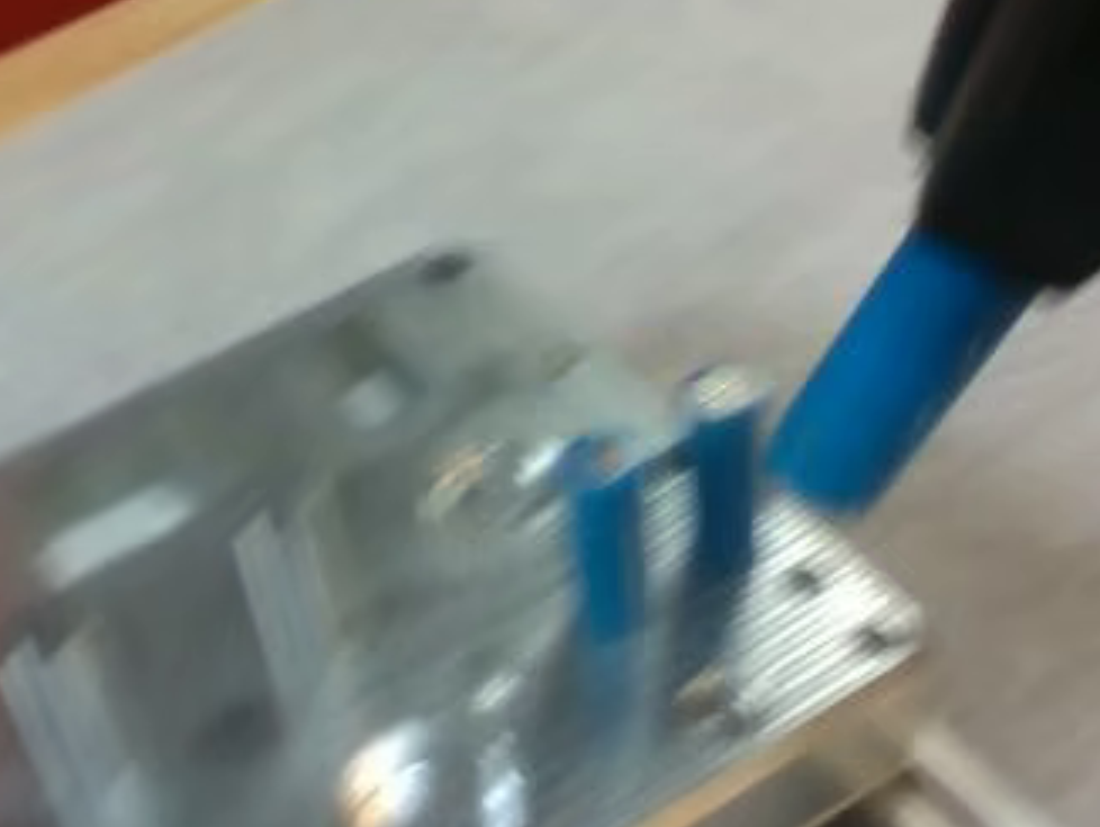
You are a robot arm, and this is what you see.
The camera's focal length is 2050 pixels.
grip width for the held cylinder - 1.6 centimetres.
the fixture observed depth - 44.1 centimetres.
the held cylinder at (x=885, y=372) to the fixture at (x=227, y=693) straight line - 22.2 centimetres.
